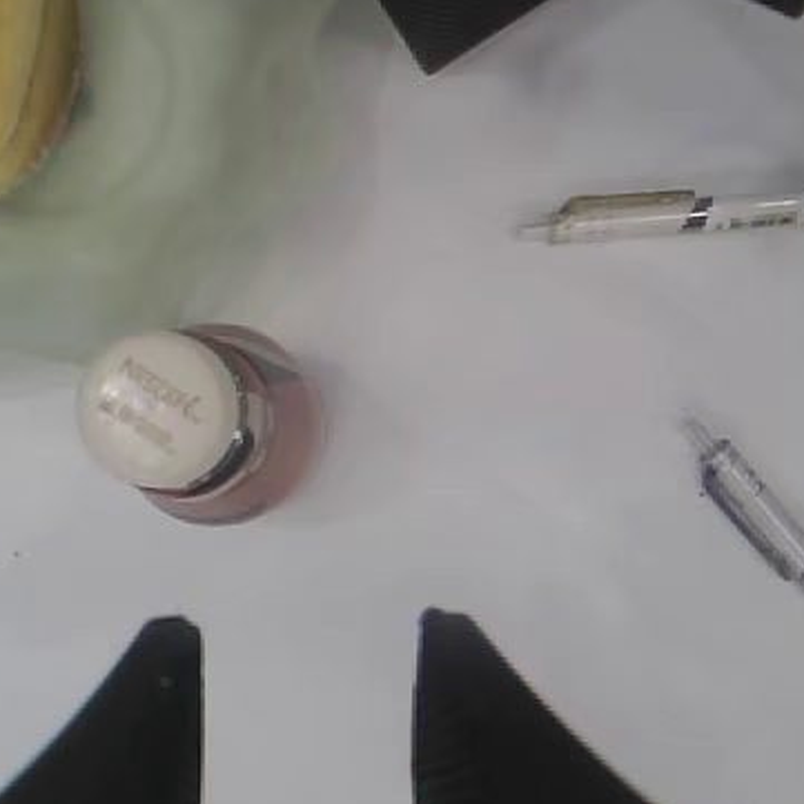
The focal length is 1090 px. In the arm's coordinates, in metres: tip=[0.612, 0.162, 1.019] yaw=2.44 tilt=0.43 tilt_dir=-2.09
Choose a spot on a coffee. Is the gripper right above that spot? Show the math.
Coffee: at (179, 417)
Going straight down, the gripper lands at: (357, 540)
Gap right in the image ~ -0.031 m
Gap up in the image ~ 0.035 m
Image right, in the arm's axes = (cos(yaw), sin(yaw)) = (cos(2.44), sin(2.44)) = (-0.764, 0.645)
Image up, in the arm's axes = (-sin(yaw), cos(yaw)) = (-0.645, -0.764)
Move = gap right * image right + gap up * image up = -0.031 * (-0.764, 0.645) + 0.035 * (-0.645, -0.764) = (0.001, -0.047) m
Target = tip + move = (0.612, 0.162) + (0.001, -0.047) = (0.613, 0.115) m
Distance to move = sqrt(0.001**2 + (-0.047)**2) = 0.047 m
Lined up (within 0.02 m)? 0.047 >= 0.02, so no
